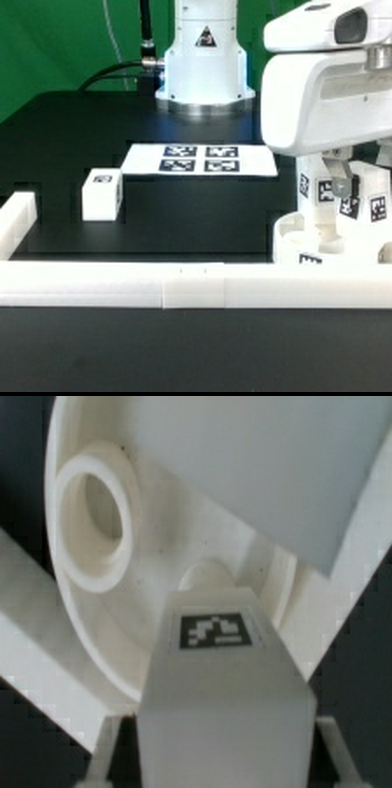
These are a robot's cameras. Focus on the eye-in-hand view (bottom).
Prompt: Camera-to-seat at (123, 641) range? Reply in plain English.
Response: 13.9 cm or so.

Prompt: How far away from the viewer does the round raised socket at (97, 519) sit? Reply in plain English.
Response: About 13.5 cm.

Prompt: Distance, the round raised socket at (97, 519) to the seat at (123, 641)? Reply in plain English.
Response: Close to 3.6 cm.

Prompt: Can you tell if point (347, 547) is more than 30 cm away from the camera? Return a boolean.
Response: false

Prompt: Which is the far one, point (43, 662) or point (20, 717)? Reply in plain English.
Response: Point (20, 717), it's more distant.

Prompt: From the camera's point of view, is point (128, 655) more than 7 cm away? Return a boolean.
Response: true

